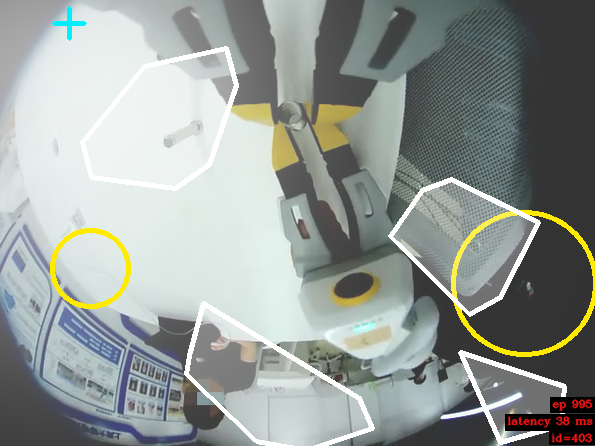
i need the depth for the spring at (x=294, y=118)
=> around 122 mm
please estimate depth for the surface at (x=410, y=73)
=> around 163 mm
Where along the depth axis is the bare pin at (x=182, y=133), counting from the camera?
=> around 142 mm
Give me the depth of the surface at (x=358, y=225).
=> around 136 mm
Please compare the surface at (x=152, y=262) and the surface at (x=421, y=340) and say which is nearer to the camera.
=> the surface at (x=421, y=340)
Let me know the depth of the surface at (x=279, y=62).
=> around 142 mm
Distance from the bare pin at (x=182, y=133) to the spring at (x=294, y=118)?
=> around 100 mm
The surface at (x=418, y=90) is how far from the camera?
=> around 164 mm
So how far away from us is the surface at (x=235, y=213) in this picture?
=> around 242 mm
